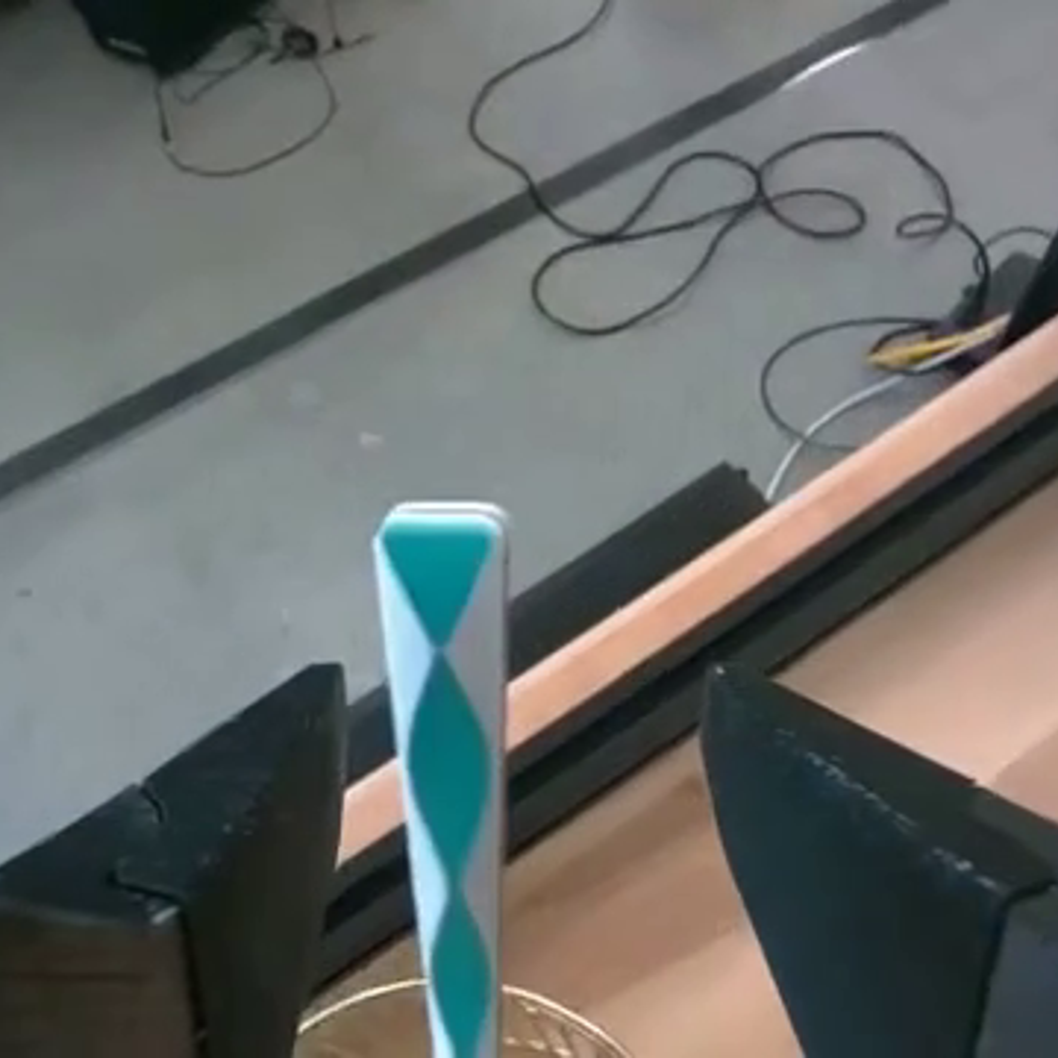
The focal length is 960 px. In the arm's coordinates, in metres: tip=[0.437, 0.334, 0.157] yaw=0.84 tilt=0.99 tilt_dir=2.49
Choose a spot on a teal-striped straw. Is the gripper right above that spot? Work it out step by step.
Teal-striped straw: pixel (439, 739)
Where the gripper would land: (531, 723)
Gap right in the image ≈ -0.011 m
Gap up in the image ≈ -0.002 m
Image right, in the arm's axes = (cos(yaw), sin(yaw)) = (cos(0.84), sin(0.84)) = (0.667, 0.745)
Image up, in the arm's axes = (-sin(yaw), cos(yaw)) = (-0.745, 0.667)
Move = gap right × image right + gap up × image up = -0.011 × (0.667, 0.745) + (-0.002) × (-0.745, 0.667) = (-0.006, -0.010) m
New position = tip + move = (0.437, 0.334) + (-0.006, -0.010) = (0.431, 0.324) m
Distance to move = √((-0.006)² + (-0.010)²) = 0.012 m
Lined up (within 0.02 m)? 0.012 < 0.02, so yes
